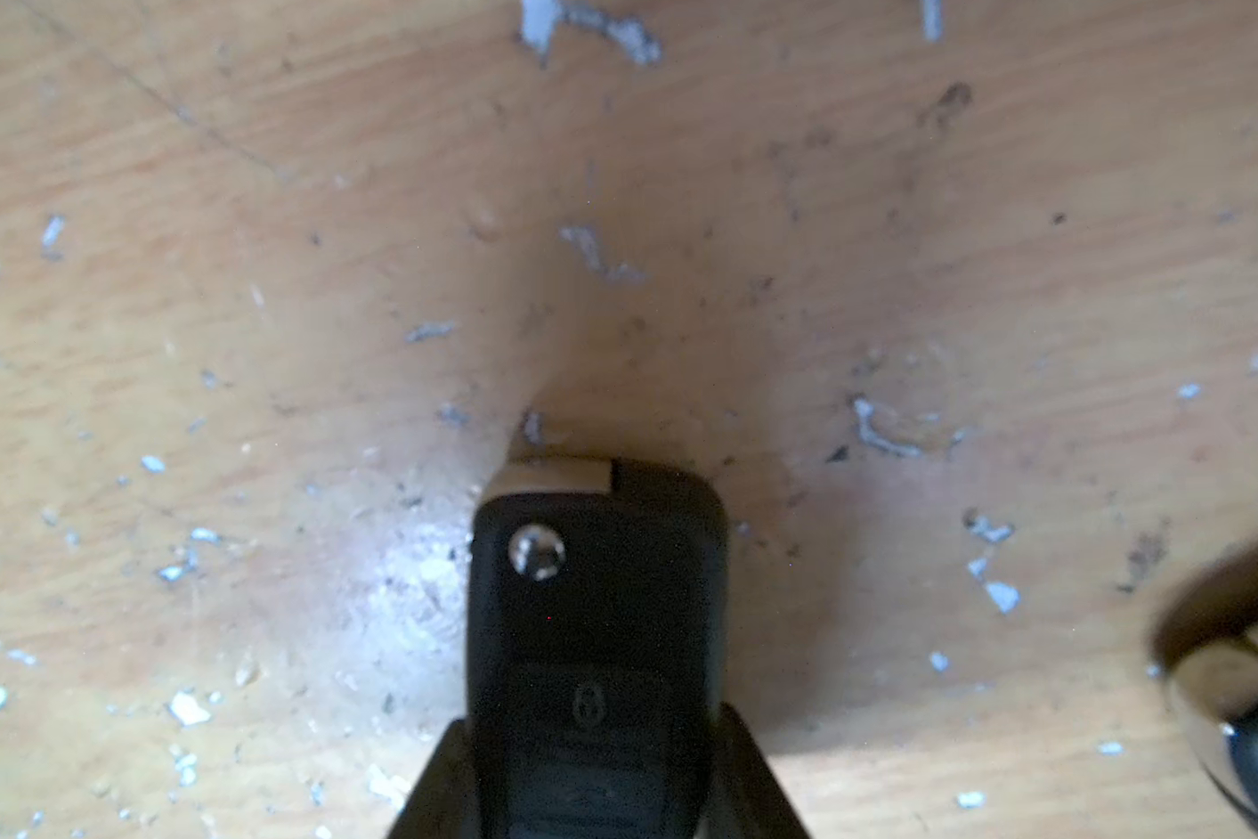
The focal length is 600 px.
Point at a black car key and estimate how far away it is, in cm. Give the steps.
Location: (598, 540)
Opposite edges: (467, 671), (720, 682)
Size in pixels = sqrt((720 - 467)**2 + (682 - 671)**2) = 253 px
Real size ~ 3.2 cm
Distance = focal length * real size / size in pixels = 600 * 3.2 / 253 = 7.6 cm
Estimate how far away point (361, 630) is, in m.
0.10
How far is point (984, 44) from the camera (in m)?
0.07
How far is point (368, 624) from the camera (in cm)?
9.5
